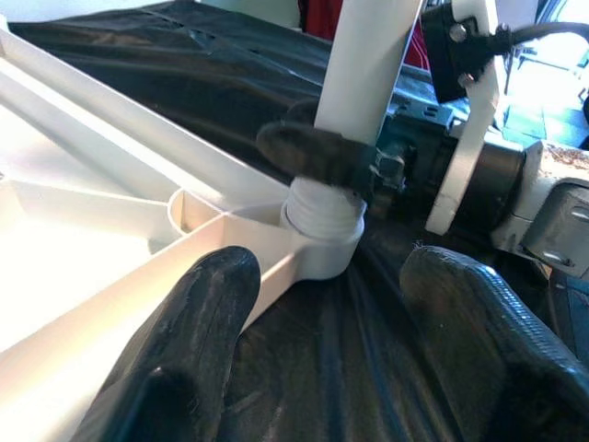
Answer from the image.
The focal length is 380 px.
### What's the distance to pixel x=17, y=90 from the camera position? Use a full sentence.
Pixel x=17, y=90 has a depth from the camera of 28.4 cm.

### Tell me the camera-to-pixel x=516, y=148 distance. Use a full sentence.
The camera is separated from pixel x=516, y=148 by 18.0 cm.

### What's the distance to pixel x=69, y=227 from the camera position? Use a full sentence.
In this image, the depth of pixel x=69, y=227 is roughly 20.1 cm.

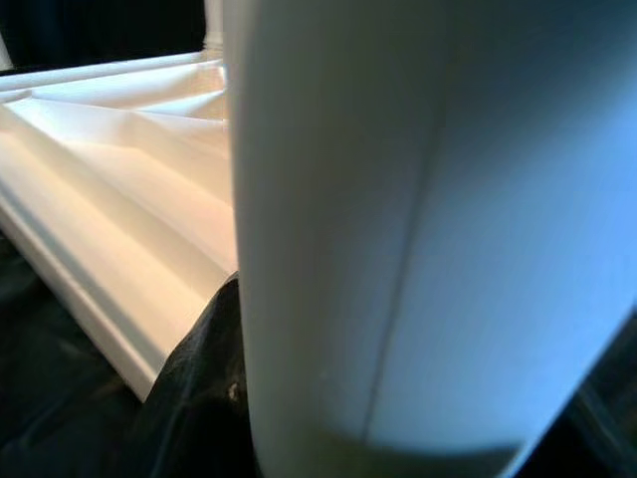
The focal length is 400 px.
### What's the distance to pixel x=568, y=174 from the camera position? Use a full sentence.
Pixel x=568, y=174 has a depth from the camera of 4.4 cm.

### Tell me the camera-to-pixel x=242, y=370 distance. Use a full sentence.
The camera is separated from pixel x=242, y=370 by 6.2 cm.

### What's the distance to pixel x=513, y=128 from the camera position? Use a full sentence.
In this image, the depth of pixel x=513, y=128 is roughly 4.2 cm.

